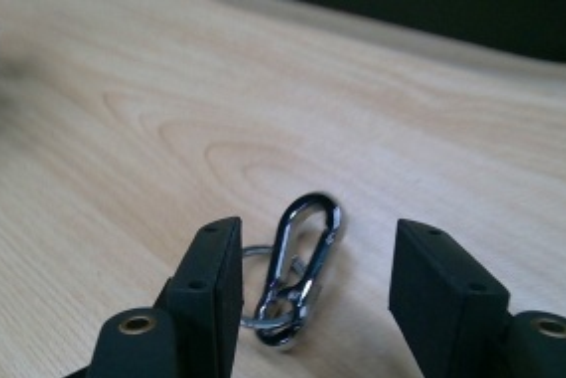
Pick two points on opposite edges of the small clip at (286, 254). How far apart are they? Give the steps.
Physical size ≈ 4.6 cm
Opposite edges: (258, 337), (307, 194)
Apparent size = √((307 - 258)² + (337 - 194)²) = 151 px
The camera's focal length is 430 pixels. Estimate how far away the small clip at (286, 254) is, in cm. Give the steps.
Distance = focal length · physical size / apparent size = 430 · 4.6 / 151 = 13.1 cm
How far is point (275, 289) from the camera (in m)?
0.126
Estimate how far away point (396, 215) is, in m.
0.140
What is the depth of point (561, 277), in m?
0.118
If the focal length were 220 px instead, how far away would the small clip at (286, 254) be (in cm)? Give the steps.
Distance = focal length · physical size / apparent size = 220 · 4.6 / 151 = 6.7 cm
